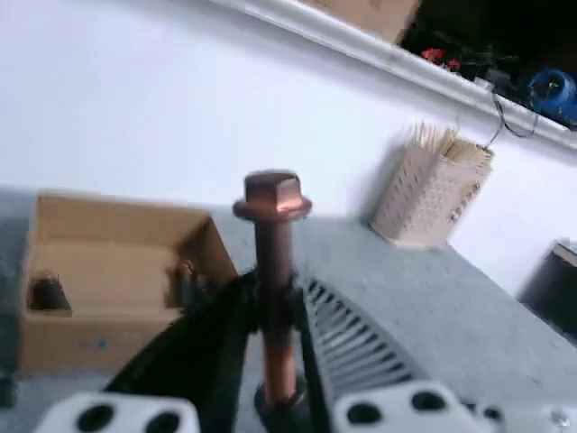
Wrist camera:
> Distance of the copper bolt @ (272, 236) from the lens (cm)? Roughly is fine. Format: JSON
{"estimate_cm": 11}
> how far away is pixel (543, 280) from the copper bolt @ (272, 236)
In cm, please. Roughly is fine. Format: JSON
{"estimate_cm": 122}
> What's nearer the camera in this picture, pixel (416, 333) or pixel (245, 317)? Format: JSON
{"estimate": "pixel (245, 317)"}
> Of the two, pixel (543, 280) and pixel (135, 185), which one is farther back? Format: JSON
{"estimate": "pixel (543, 280)"}
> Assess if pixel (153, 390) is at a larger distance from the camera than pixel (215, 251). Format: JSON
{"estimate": false}
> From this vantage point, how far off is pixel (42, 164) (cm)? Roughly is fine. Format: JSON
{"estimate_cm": 42}
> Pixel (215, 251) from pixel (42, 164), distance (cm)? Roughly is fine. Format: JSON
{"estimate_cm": 20}
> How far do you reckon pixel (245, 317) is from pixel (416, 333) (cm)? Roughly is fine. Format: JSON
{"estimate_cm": 40}
